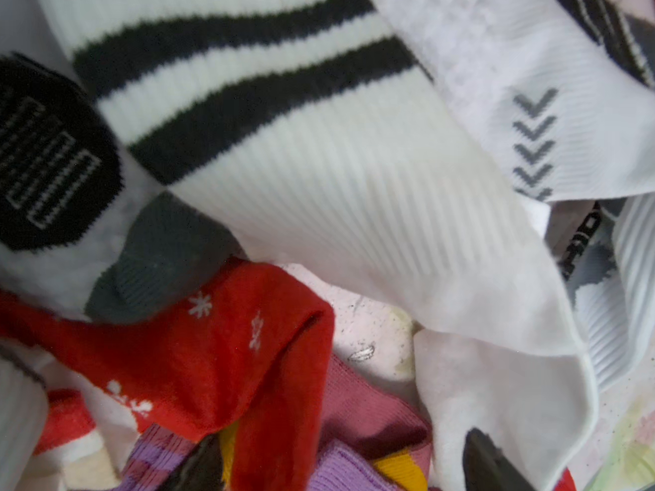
[INFO] the purple striped sock at (352, 487) ahead of fingertips along the gripper's pointing direction: 4 centimeters
[INFO] left-right and up-down from the gripper axis to the purple striped sock at (352, 487): right 0 centimeters, down 8 centimeters
[INFO] TCP correction for the red snowflake sock at (204, 344): left 5 centimeters, up 1 centimeter
[INFO] gripper approach distance the red snowflake sock at (204, 344): 4 centimeters
